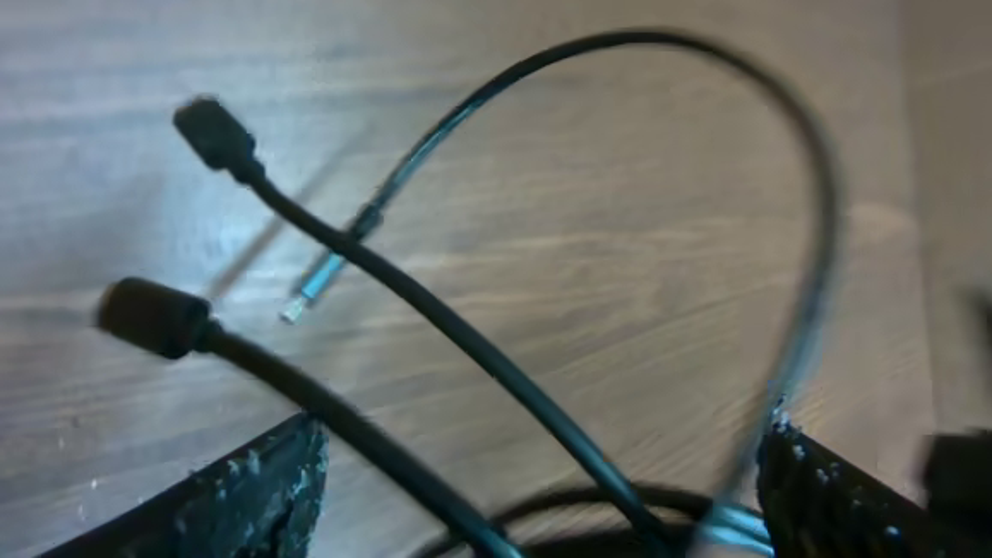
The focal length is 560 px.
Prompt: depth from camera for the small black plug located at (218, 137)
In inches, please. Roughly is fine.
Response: 11

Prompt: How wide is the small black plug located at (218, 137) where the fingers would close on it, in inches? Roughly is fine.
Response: 1

